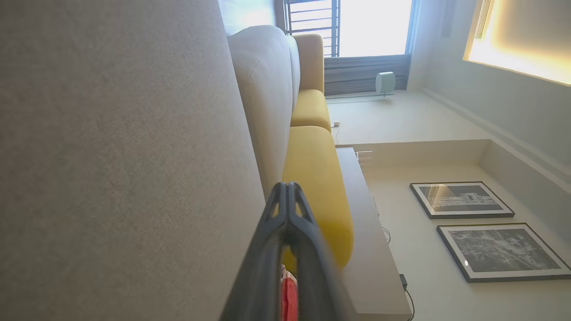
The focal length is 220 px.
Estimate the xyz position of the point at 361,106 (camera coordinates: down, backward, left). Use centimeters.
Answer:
(-65.3, -302.1, -107.1)

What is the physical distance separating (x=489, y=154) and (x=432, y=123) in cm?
60.6

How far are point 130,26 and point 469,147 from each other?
270.1cm

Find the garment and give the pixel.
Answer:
(289, 296)

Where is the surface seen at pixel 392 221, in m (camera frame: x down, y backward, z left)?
(0.503, -1.612, -0.807)

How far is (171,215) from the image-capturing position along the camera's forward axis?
0.633 feet

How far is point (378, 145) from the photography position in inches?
83.02

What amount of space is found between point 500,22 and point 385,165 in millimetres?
1953

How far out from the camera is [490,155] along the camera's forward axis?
200.3 centimetres

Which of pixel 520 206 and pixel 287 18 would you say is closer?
pixel 520 206

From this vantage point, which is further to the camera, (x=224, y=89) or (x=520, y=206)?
(x=520, y=206)

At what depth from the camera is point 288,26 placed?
3458 millimetres

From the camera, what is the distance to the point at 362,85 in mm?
3621

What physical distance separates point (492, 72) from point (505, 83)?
0.223 meters

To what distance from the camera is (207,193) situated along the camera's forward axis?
0.826 ft

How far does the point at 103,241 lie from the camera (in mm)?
134

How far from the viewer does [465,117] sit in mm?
2502

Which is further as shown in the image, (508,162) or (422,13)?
(422,13)
